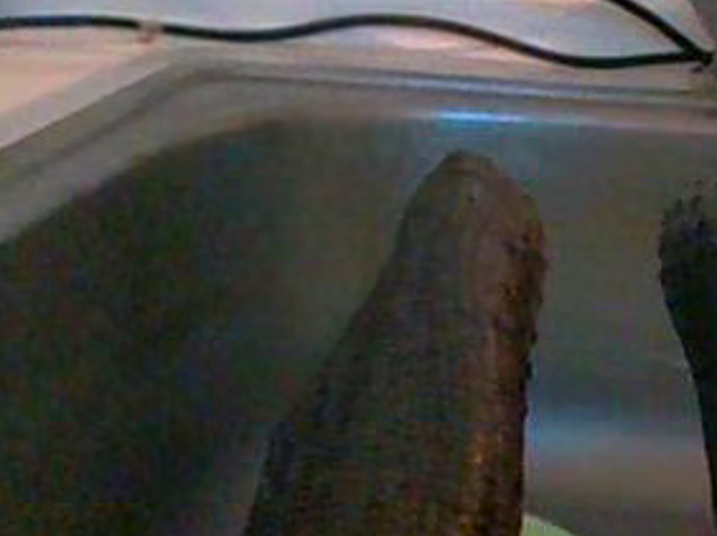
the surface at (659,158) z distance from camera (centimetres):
43.2
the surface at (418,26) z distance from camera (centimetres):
52.1
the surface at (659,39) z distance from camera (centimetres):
48.9
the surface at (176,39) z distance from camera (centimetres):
54.2
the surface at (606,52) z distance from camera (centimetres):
49.6
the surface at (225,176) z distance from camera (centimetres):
42.2
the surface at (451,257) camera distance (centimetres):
7.9
